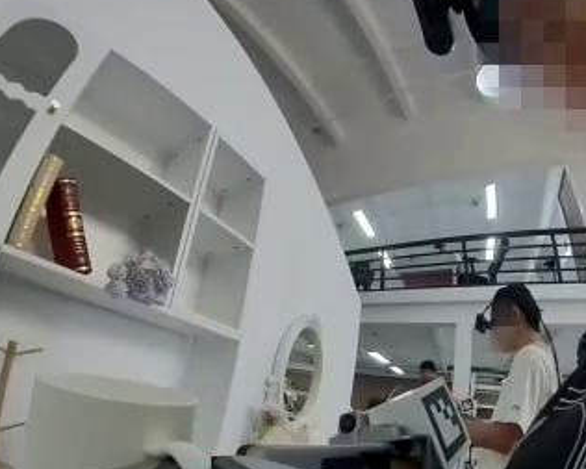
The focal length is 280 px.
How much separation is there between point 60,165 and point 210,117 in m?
0.938

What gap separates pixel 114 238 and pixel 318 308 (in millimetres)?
1404

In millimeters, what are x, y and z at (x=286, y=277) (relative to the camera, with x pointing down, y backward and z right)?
(231, -1581, -31)

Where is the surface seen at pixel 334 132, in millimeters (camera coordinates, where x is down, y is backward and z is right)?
(-1920, -5692, 823)

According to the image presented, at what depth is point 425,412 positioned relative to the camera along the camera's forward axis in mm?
187

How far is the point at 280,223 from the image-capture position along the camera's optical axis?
5.379 feet

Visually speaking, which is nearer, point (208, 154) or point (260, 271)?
point (208, 154)

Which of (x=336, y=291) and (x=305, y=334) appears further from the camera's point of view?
(x=336, y=291)

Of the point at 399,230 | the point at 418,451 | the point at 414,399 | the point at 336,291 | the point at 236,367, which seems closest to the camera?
the point at 418,451

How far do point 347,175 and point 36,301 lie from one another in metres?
5.698

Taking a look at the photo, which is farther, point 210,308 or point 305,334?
point 305,334

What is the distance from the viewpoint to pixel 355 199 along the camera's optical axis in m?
5.733

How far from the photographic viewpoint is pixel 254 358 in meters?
1.226

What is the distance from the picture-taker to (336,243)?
7.680 ft

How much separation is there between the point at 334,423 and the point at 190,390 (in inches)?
61.92

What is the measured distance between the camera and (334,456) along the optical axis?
0.463ft

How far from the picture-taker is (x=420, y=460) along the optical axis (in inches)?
6.52

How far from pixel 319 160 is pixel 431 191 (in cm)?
221.9

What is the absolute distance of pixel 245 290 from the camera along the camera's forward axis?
0.886m

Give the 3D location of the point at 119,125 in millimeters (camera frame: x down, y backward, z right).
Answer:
(-414, -858, -549)

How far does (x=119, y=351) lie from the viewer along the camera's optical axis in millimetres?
676

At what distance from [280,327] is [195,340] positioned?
631 mm

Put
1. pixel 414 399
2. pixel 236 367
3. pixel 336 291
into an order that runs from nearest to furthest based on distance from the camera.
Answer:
pixel 414 399, pixel 236 367, pixel 336 291
